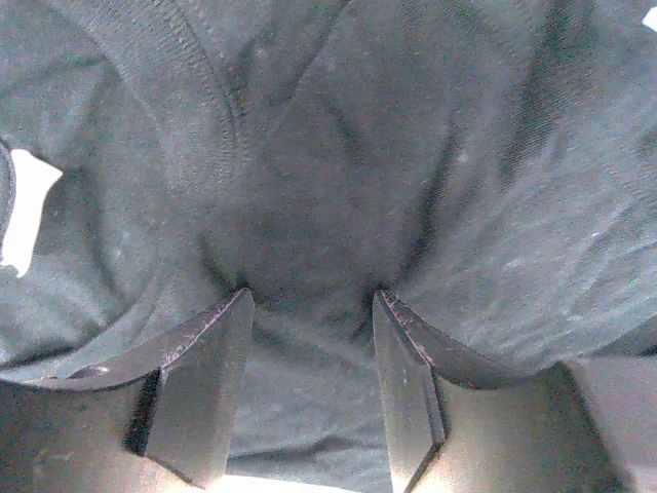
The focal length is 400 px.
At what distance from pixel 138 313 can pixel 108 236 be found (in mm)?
32

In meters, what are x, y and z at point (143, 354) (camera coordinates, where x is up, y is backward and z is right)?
(-0.021, -0.083, -0.038)

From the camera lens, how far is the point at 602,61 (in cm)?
11.0

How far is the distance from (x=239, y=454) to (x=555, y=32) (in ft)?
0.746

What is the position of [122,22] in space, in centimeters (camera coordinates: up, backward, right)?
(5.9, -10.1, -5.2)

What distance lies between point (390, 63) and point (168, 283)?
0.343 ft

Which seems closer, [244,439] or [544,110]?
[544,110]

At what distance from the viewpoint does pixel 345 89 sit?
113 mm

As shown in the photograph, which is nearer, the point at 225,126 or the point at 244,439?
the point at 225,126

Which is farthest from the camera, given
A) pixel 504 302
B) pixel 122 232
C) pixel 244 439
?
pixel 244 439

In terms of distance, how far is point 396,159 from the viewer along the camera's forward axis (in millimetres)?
124

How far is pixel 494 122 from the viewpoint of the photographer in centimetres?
11.9

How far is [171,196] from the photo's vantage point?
0.129 m

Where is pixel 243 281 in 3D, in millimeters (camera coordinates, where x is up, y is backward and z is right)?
(-10, -145, -29)

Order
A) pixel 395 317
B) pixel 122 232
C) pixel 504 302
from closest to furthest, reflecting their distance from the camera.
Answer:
pixel 395 317 → pixel 122 232 → pixel 504 302

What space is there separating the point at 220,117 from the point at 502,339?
0.141m

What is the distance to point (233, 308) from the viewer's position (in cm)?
12.3

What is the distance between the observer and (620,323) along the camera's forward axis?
0.543 feet

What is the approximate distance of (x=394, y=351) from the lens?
10.1cm

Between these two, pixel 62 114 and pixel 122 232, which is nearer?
pixel 62 114

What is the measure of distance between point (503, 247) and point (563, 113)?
4.7cm

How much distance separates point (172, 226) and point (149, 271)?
2.2cm

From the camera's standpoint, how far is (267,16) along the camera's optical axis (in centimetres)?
10.1
